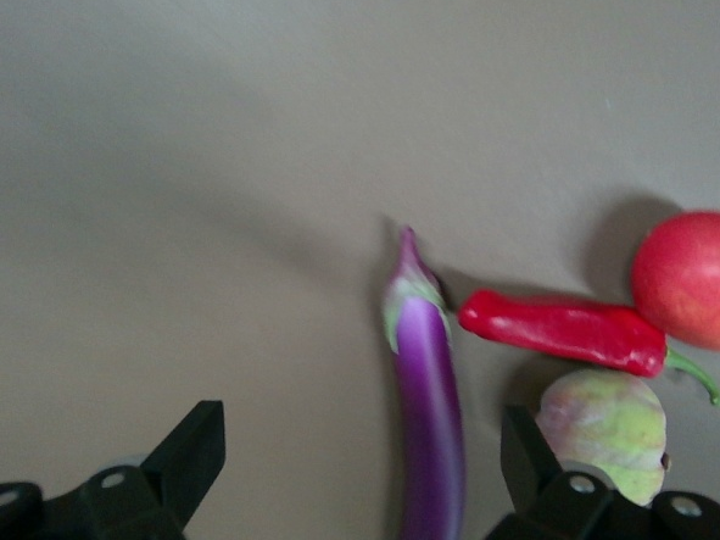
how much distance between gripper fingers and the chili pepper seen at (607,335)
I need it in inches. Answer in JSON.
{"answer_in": 6.7}
